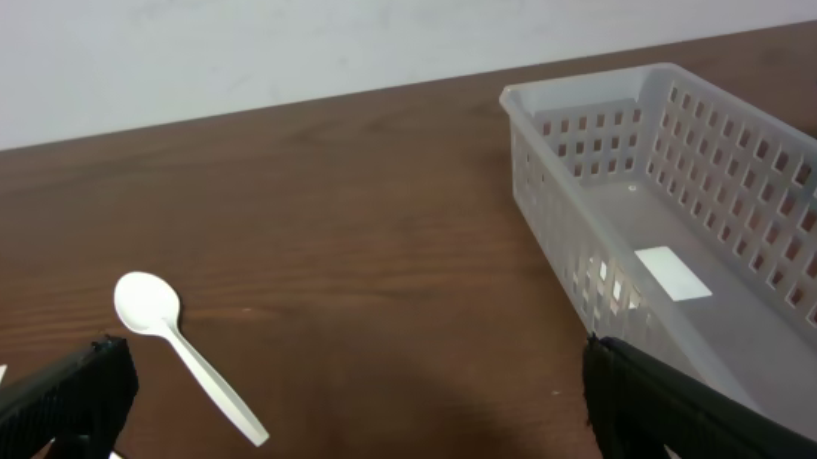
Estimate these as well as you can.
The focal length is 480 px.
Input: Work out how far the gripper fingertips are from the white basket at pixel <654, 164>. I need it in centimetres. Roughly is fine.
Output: 35 cm
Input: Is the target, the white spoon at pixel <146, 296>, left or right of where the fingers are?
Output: left
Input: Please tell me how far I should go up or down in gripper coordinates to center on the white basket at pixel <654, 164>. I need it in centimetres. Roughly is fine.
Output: 7 cm down
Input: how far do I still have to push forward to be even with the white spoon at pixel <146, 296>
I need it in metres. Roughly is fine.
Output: 0.20 m
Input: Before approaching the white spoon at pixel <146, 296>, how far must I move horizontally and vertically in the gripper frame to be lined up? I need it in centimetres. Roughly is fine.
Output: 14 cm left and 14 cm down
